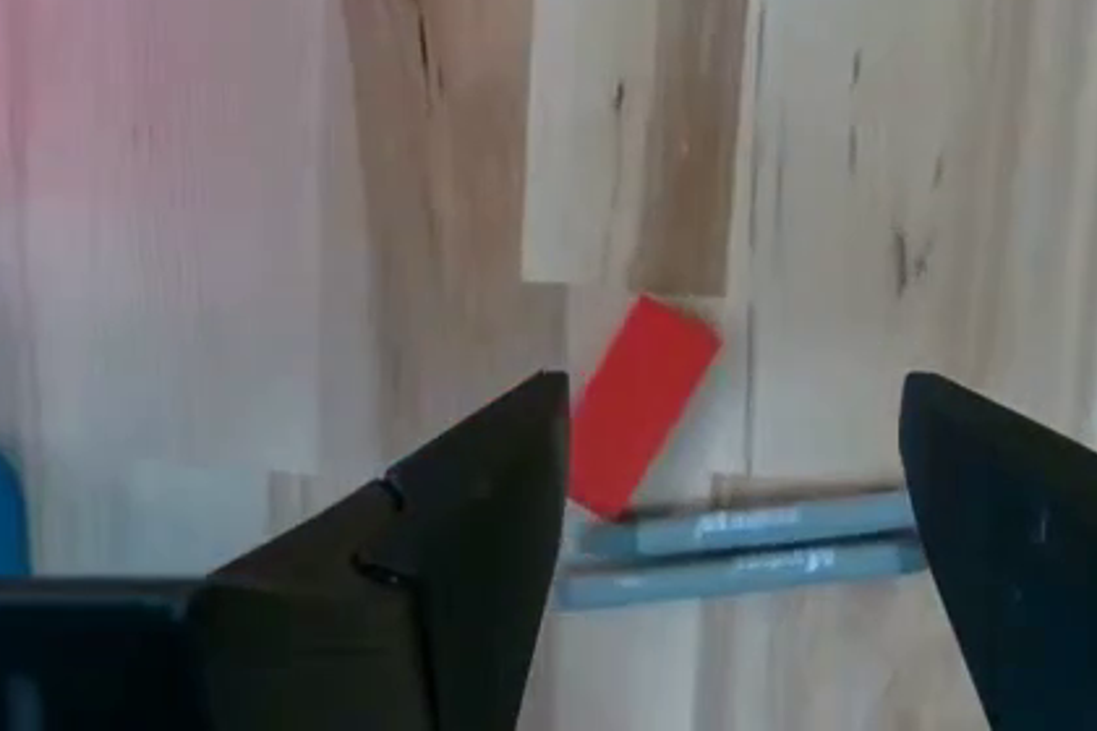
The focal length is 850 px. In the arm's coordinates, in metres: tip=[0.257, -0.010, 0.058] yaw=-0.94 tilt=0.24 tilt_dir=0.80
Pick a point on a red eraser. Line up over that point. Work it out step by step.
Red eraser: pixel (664, 343)
Where the gripper would land: (738, 320)
Offset right in the picture: about -0.016 m
Offset up in the picture: about -0.005 m
Picture right, in the arm's axes = (cos(yaw), sin(yaw)) = (cos(-0.94), sin(-0.94)) = (0.590, -0.808)
Picture up, in the arm's axes = (-sin(yaw), cos(yaw)) = (0.808, 0.590)
Move = offset right * picture right + offset up * picture up = -0.016 * (0.590, -0.808) + (-0.005) * (0.808, 0.590) = (-0.013, 0.010) m
New position = tip + move = (0.257, -0.010) + (-0.013, 0.010) = (0.244, 0.000) m
Distance to move = sqrt((-0.013)^2 + 0.010^2) = 0.016 m
Lined up before the move (within 0.02 m)? 0.016 < 0.02, so yes
